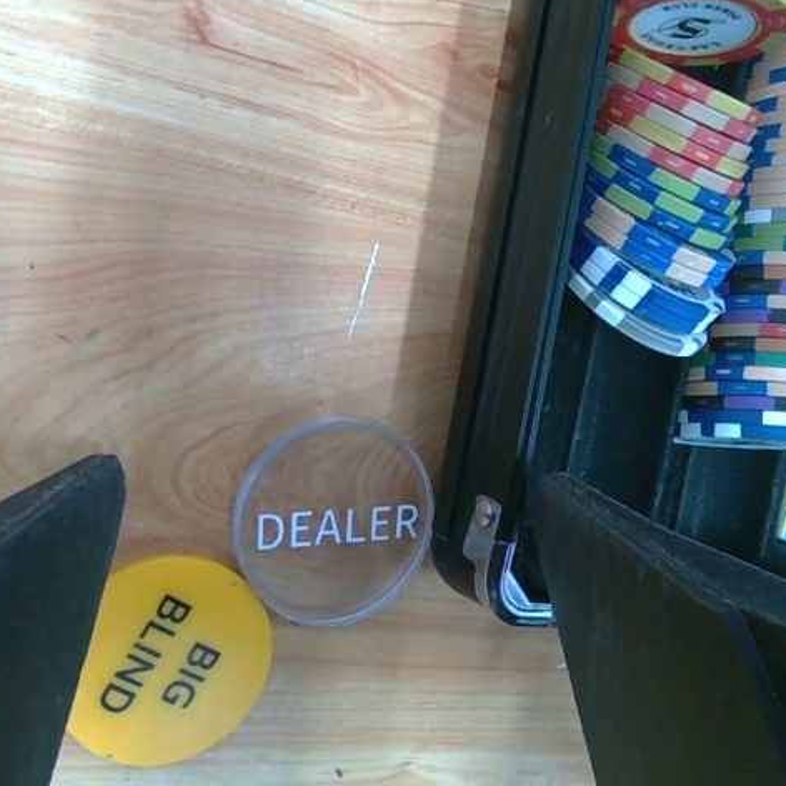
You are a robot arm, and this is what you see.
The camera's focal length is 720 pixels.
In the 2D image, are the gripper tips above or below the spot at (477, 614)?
above
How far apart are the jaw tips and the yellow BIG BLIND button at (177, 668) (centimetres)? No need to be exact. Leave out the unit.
5
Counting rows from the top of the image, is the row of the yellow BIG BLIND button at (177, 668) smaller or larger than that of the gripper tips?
larger
